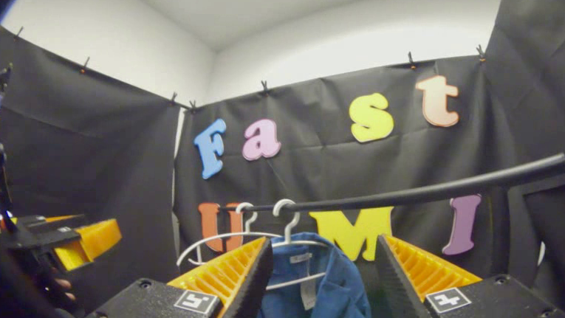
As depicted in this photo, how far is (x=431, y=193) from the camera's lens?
0.596 ft

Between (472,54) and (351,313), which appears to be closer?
(351,313)

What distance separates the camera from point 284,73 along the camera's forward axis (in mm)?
1818

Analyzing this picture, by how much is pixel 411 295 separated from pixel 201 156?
132.7 cm

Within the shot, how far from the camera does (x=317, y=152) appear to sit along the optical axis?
104.9 cm

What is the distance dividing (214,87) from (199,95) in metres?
0.186

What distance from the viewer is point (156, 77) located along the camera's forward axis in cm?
189.2

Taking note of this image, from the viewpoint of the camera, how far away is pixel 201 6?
187.5 cm

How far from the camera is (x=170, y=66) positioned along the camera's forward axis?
201.5cm

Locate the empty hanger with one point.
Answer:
(245, 232)

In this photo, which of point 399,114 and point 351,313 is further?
point 399,114

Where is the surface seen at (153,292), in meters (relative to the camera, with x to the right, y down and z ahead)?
(-0.059, 0.066, 0.076)

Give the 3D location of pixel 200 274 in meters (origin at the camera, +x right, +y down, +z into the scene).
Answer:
(-0.045, 0.068, 0.104)

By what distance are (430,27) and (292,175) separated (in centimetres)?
153.7

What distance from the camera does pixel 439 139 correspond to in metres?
0.822

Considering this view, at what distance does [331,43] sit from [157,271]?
81.38 inches

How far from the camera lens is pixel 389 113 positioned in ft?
3.098

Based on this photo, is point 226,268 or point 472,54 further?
point 472,54
